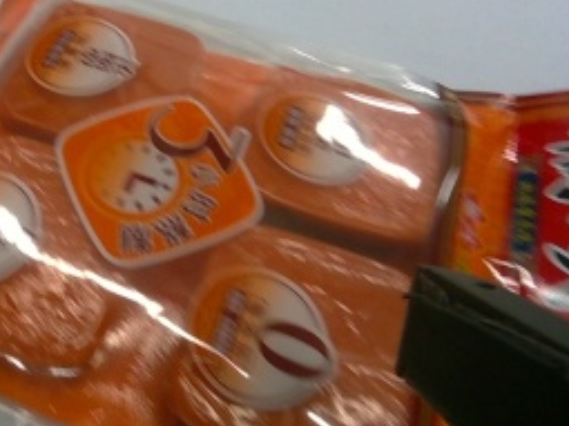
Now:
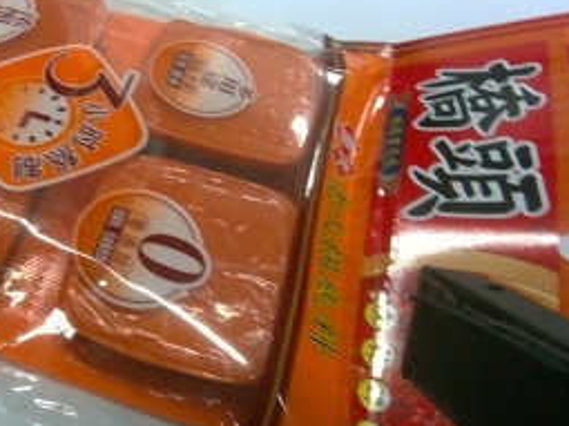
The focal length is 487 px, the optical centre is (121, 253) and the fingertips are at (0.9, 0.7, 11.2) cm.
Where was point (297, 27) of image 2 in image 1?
[407, 75]
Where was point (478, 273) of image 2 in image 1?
out of view
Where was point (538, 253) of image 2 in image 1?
out of view
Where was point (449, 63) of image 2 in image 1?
out of view
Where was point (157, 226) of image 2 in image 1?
[277, 311]
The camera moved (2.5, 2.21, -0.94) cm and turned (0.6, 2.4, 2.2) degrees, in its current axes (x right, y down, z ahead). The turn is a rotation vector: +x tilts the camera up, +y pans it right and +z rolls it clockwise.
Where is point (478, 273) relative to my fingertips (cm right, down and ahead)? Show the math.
Same point in image 1: out of view, so can't triangulate
Estimated depth ~ 12.6 cm
Right of the camera = (x - centre x) * depth / focal length = (478 - 121) * 12.6 / 487 = 9.2 cm
Down from the camera = (y - centre y) * depth / focal length = (273 - 253) * 12.6 / 487 = 0.5 cm
From the fingertips = (right, down, depth) - fingertips = (9.2, 0.5, 12.6) - (0.9, 0.7, 11.2) = (8.3, -0.2, 1.4) cm
Between the fingers? no
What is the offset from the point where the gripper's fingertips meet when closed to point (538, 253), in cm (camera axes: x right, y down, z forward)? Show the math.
Same point in image 1: out of view, so can't triangulate
Estimated depth ~ 12.2 cm
Right of the camera ~ 10.6 cm
Down from the camera ~ 0.0 cm
From the fingertips = (right, down, depth) - fingertips = (10.6, 0.0, 12.2) - (0.9, 0.7, 11.2) = (9.7, -0.7, 1.0) cm
Between the fingers? no
